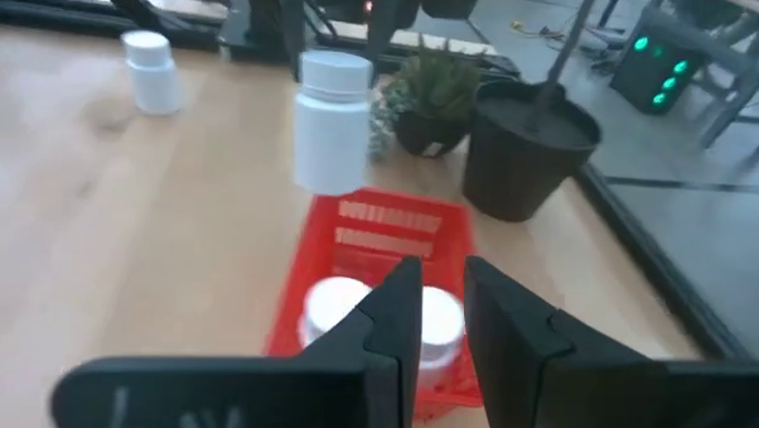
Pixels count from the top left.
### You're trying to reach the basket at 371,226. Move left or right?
Left.

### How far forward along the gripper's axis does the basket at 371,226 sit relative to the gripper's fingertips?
~0.198m.

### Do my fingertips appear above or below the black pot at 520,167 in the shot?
Below.

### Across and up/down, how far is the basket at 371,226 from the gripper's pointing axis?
0.035m left, then 0.062m down.

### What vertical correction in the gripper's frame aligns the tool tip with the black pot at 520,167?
0.027m down.

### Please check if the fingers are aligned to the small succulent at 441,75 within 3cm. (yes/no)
No.

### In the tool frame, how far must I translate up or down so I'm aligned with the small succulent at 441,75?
0.046m up.

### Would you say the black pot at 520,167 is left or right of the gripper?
Right.

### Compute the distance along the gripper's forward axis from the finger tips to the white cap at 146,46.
~0.308m.

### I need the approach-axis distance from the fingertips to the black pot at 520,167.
~0.247m.

